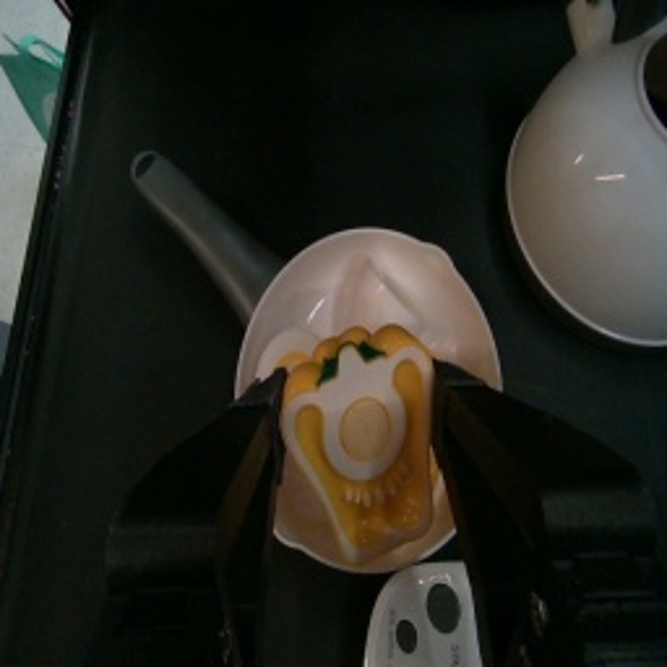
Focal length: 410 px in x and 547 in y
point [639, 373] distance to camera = 23 cm
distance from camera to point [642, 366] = 23 cm
